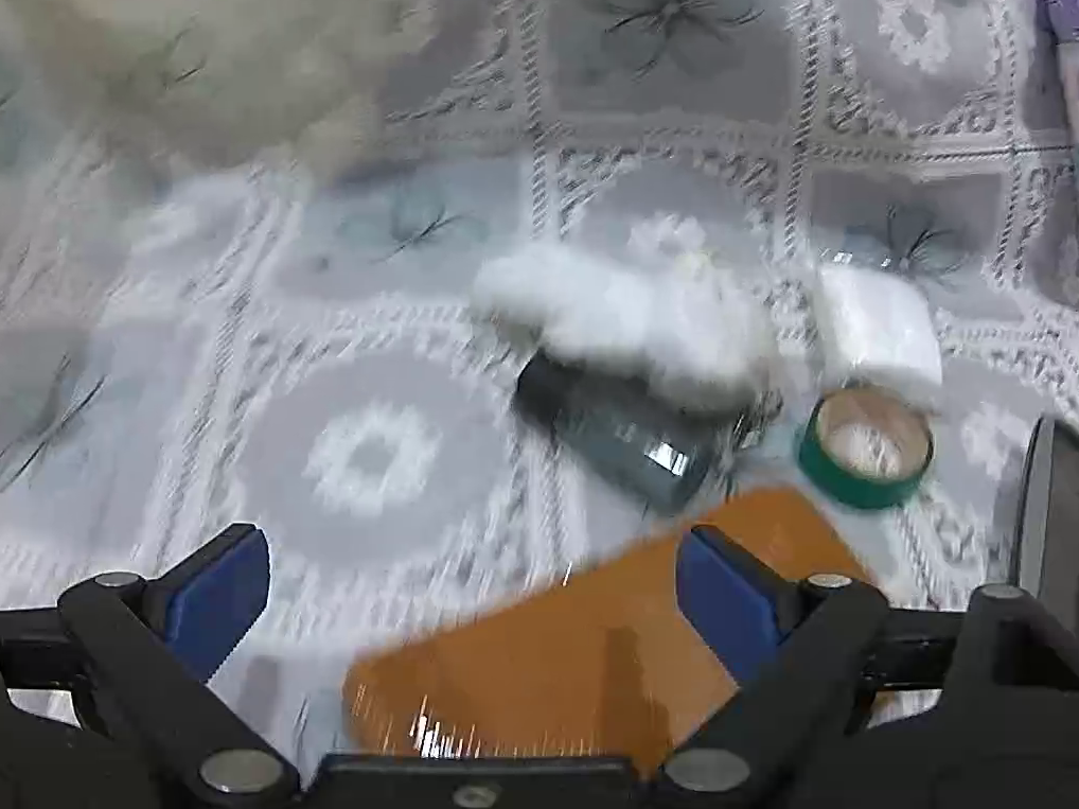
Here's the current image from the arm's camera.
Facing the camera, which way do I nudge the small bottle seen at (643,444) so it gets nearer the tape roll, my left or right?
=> left
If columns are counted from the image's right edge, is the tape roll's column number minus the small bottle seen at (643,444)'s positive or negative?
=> negative
